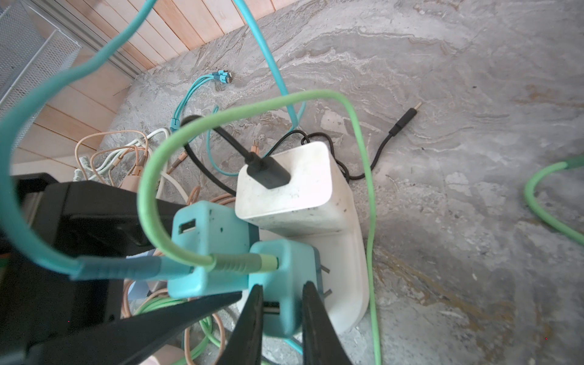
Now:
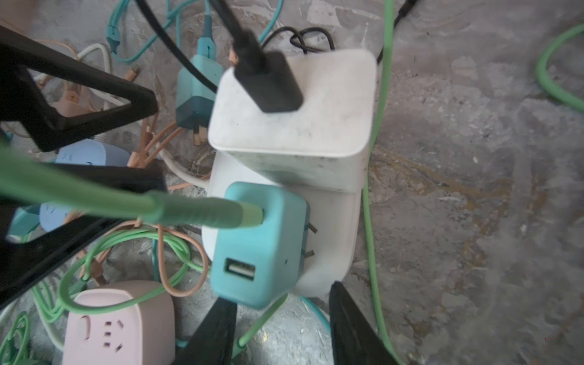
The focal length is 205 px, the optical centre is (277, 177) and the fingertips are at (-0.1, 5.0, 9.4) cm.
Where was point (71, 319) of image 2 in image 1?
out of view
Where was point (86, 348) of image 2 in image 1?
out of view
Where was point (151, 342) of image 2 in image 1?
out of view
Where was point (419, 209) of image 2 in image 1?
[421, 319]
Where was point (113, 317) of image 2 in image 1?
out of view
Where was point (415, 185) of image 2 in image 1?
[416, 293]
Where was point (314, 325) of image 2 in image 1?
out of view
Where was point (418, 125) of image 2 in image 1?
[417, 232]
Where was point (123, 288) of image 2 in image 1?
[154, 354]
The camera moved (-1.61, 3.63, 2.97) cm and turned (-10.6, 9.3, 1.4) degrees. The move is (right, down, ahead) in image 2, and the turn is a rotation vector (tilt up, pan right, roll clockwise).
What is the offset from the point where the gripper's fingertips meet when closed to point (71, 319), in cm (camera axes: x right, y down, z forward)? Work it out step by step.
Same point in image 1: out of view, so can't triangulate
Estimated depth ≈ 16.9 cm
Right of the camera ≈ -17.0 cm
Down from the camera ≈ 11.0 cm
Offset = (right, down, depth) − fingertips = (-17.0, 11.0, 16.9) − (-0.1, 5.0, 9.4) = (-16.9, 6.0, 7.5) cm
Would closing now pinch that exact spot? no
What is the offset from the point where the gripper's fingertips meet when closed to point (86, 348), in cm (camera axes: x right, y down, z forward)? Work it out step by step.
Same point in image 1: out of view, so can't triangulate
Estimated depth ≈ 15.5 cm
Right of the camera ≈ -14.5 cm
Down from the camera ≈ 12.2 cm
Offset = (right, down, depth) − fingertips = (-14.5, 12.2, 15.5) − (-0.1, 5.0, 9.4) = (-14.4, 7.2, 6.1) cm
Would closing now pinch that exact spot? no
